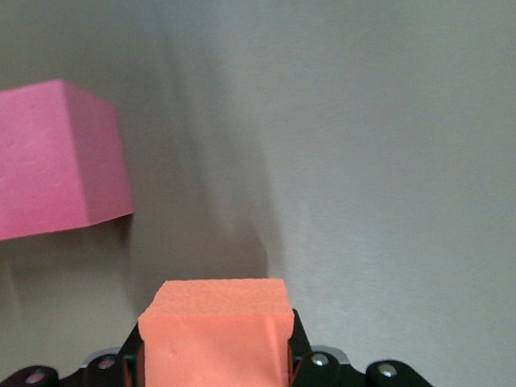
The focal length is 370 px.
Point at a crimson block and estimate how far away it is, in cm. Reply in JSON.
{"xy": [32, 162], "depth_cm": 14.3}
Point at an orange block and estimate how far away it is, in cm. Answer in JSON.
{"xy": [216, 345], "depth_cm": 12.3}
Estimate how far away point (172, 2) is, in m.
0.20
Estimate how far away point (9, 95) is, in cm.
14.2
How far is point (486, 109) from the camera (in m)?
0.20
